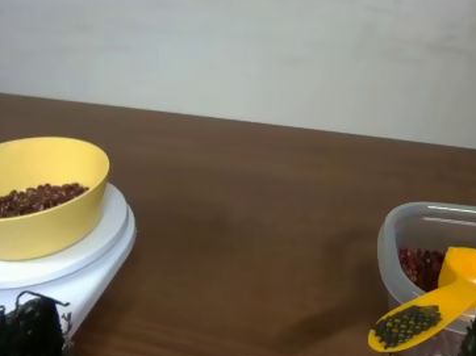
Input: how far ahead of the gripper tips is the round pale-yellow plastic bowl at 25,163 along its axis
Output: 10.3 in
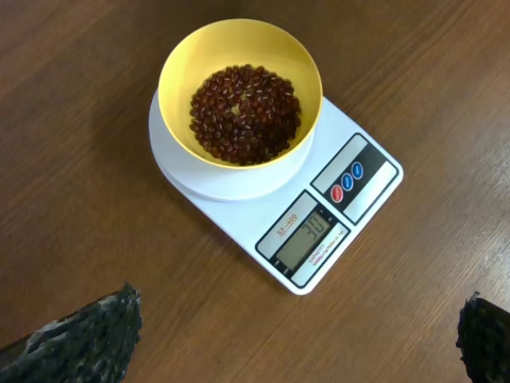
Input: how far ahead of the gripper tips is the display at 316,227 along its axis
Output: 7.5 in
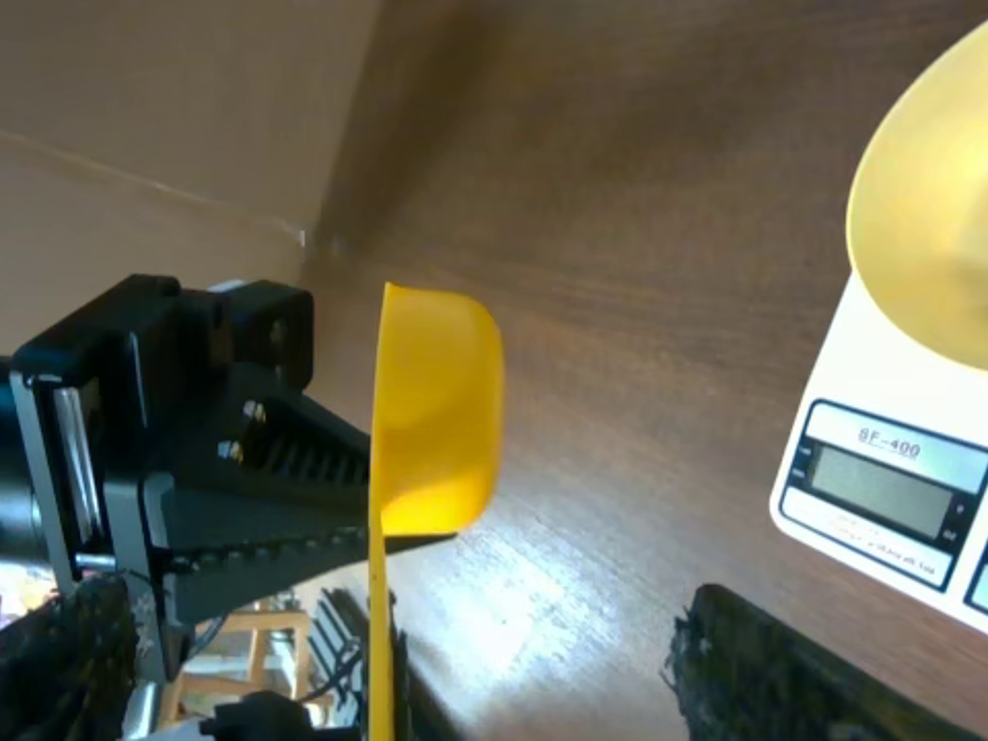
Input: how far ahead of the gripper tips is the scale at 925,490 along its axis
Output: 5.5 in
